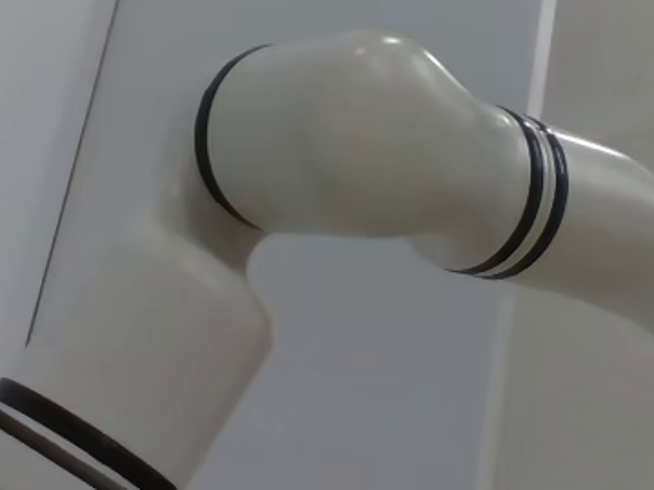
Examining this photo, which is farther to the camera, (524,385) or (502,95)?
(524,385)

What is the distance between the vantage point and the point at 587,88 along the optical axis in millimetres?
1749

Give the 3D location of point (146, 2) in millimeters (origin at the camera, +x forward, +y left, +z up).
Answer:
(1012, 167, 224)

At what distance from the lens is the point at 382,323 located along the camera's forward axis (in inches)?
35.07

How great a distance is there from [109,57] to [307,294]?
29.5 cm

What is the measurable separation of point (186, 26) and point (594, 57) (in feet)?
3.116

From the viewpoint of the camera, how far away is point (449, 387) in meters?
0.868

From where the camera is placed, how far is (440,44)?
37.60 inches

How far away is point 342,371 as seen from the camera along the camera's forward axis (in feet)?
2.902

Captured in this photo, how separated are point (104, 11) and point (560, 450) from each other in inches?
37.66

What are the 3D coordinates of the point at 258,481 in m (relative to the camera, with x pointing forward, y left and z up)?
(0.870, 0.053, -0.185)

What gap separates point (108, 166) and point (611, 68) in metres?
1.038

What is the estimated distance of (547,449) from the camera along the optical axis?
161.0 centimetres

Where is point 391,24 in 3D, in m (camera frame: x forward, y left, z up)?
(0.967, -0.057, 0.194)

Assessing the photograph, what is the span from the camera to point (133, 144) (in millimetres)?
972

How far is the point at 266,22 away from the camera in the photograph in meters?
0.986

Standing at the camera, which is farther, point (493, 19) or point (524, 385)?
point (524, 385)

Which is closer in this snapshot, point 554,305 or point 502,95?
point 502,95

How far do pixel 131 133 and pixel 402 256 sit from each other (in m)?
0.269

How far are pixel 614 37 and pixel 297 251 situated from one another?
3.407 ft

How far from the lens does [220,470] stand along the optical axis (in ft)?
2.881
